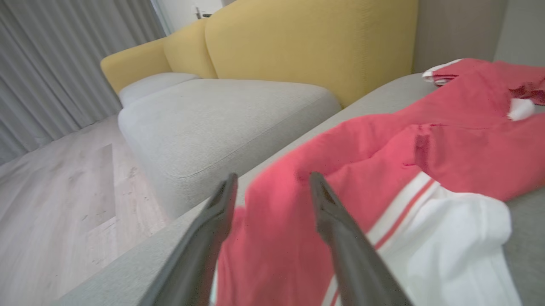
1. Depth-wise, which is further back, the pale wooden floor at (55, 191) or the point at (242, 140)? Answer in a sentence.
The pale wooden floor at (55, 191) is further.
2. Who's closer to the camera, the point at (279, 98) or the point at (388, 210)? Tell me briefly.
the point at (388, 210)
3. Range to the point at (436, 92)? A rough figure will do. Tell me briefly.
Around 0.29 metres.
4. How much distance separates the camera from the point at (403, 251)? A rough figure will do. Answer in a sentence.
That's 0.15 metres.
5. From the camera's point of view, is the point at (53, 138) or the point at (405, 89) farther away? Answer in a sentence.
The point at (53, 138) is the more distant one.
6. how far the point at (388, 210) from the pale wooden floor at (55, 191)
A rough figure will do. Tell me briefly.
Just about 1.88 metres.
